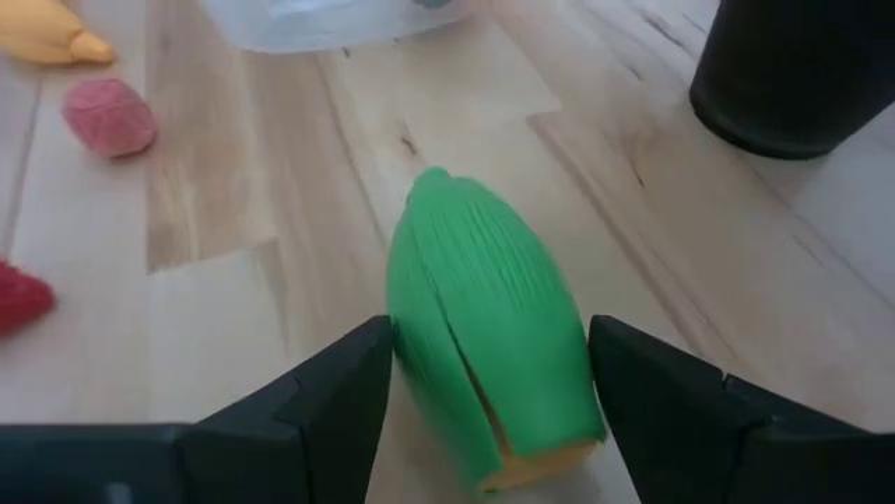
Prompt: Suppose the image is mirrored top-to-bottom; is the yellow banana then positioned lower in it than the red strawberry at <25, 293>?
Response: yes

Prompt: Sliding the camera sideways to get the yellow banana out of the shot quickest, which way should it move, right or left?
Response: right

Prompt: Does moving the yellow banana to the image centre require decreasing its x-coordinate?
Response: no

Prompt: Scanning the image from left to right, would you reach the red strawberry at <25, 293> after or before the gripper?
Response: before

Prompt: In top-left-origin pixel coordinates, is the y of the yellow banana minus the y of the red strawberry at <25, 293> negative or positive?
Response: negative

